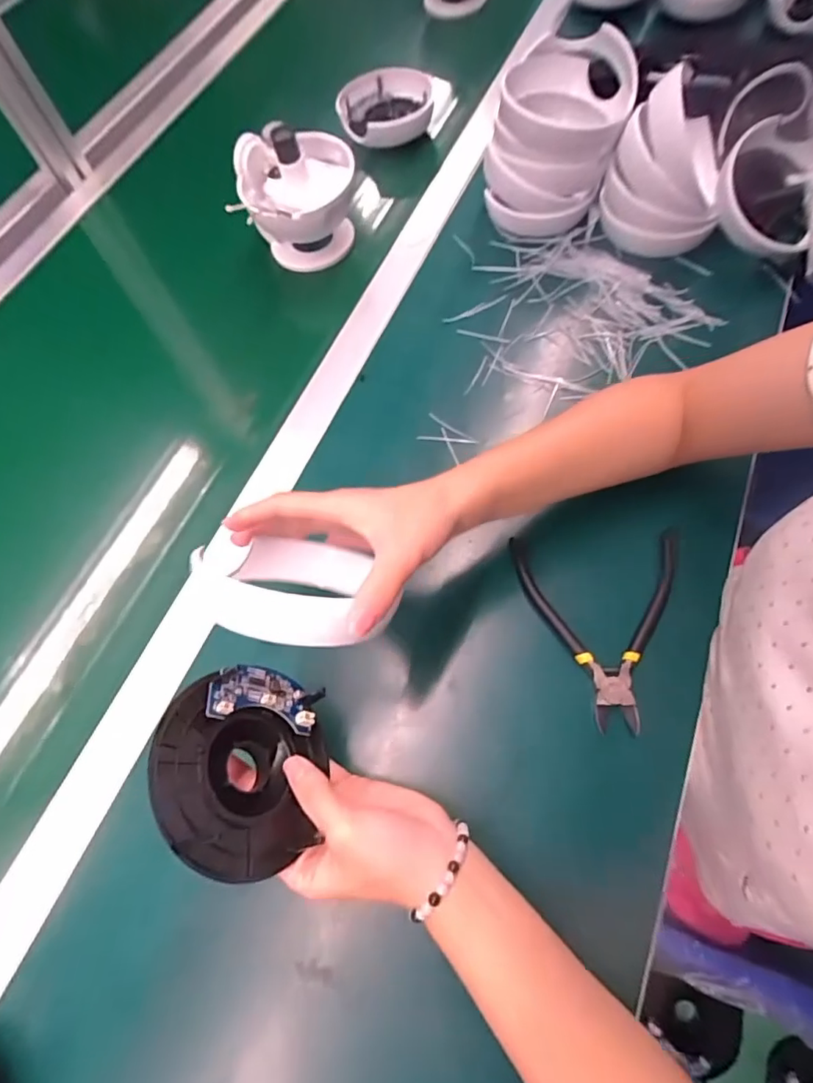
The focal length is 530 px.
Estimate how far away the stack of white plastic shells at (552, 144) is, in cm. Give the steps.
Edges: (606, 23), (515, 236)
Real size across the line of sight ~ 23.2 cm
Size in pixels = sqrt((606 - 515)**2 + (236 - 23)**2) = 232 px
Depth = focal length * real size / size in pixels = 530 * 23.2 / 232 = 53.0 cm
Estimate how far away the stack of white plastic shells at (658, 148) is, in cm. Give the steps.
Edges: (673, 66), (673, 257)
Real size across the line of sight ~ 18.1 cm
Size in pixels = 257 - 66 = 191 px
Depth = focal length * real size / size in pixels = 530 * 18.1 / 191 = 50.2 cm
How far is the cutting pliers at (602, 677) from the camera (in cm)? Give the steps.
Edges: (512, 538), (636, 735)
Real size across the line of sight ~ 16.7 cm
Size in pixels = sqrt((636 - 512)**2 + (735 - 538)**2) = 233 px
Depth = focal length * real size / size in pixels = 530 * 16.7 / 233 = 38.0 cm
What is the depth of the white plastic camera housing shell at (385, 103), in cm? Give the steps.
Edges: (335, 108), (433, 108)
Real size across the line of sight ~ 11.9 cm
Size in pixels = 433 - 335 = 98 px
Depth = focal length * real size / size in pixels = 530 * 11.9 / 98 = 64.4 cm
